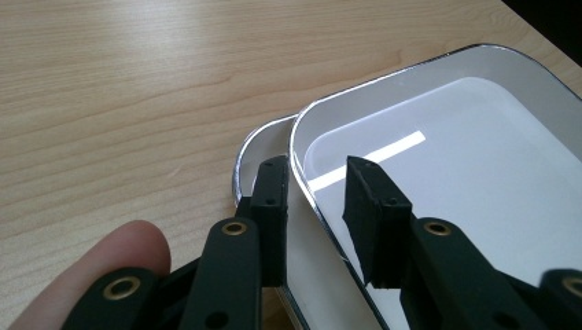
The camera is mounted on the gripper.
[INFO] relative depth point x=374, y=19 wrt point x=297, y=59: 0.053 m
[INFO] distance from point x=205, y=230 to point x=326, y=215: 0.050 m
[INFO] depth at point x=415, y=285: 0.067 m
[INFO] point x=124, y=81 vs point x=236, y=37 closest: Point x=124, y=81
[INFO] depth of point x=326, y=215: 0.125 m
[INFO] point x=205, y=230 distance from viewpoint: 0.119 m
